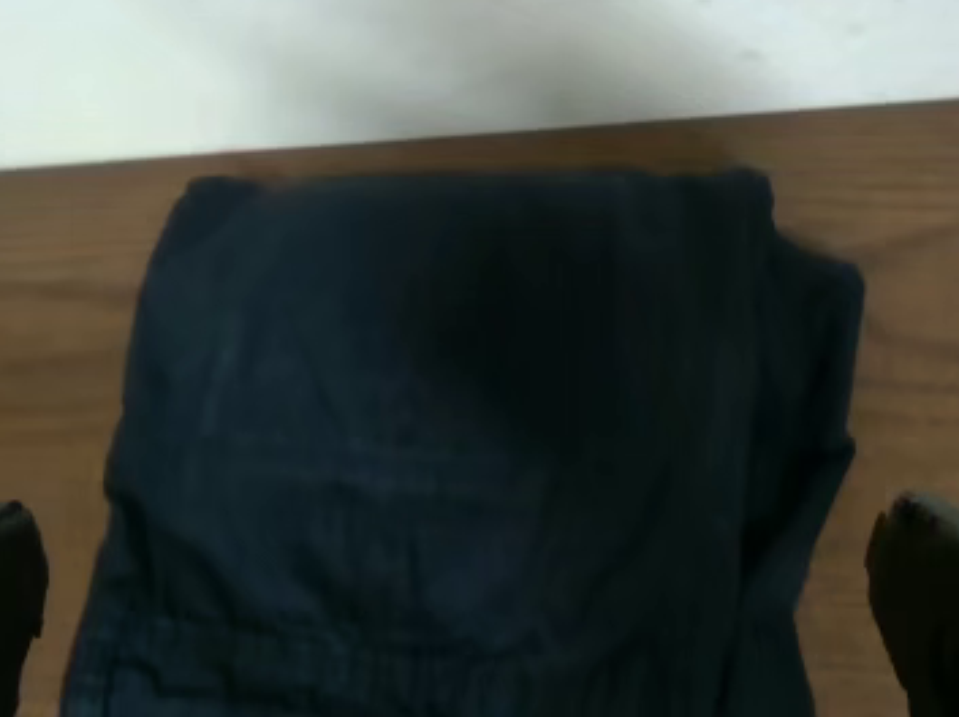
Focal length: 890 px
How far off are the gripper fingertips from the shorts seen at column 479, row 452 (centimeters)? Round it. Return JSON. -> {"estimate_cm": 25}
